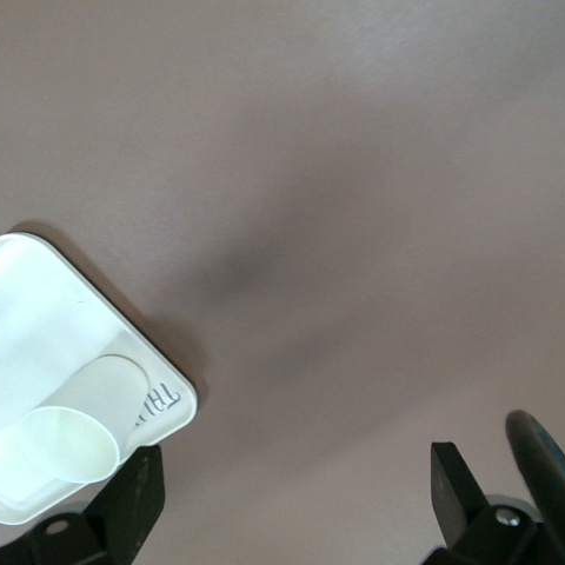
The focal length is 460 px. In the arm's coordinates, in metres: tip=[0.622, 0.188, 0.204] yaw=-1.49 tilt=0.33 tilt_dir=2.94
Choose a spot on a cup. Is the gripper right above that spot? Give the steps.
Cup: pixel (73, 436)
Where the gripper would land: (333, 251)
Offset right in the picture: about -0.197 m
Offset up in the picture: about -0.127 m
Picture right, in the arm's axes = (cos(yaw), sin(yaw)) = (cos(-1.49), sin(-1.49)) = (0.081, -0.997)
Picture up, in the arm's axes = (-sin(yaw), cos(yaw)) = (0.997, 0.081)
Move = offset right * picture right + offset up * picture up = -0.197 * (0.081, -0.997) + (-0.127) * (0.997, 0.081) = (-0.143, 0.186) m
Goal = tip + move = (0.622, 0.188) + (-0.143, 0.186) = (0.479, 0.374) m
Distance to move = sqrt((-0.143)^2 + 0.186^2) = 0.235 m
Lined up (within 0.02 m)? 0.235 >= 0.02, so no
